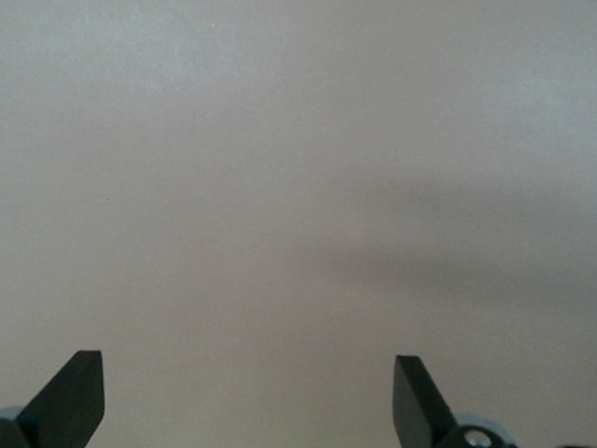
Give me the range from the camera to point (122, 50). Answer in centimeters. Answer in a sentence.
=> Its depth is about 58.8cm.
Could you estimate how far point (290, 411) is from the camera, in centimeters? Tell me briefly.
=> About 70.0cm from the camera.
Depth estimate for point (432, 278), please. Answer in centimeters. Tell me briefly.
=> About 65.7cm from the camera.
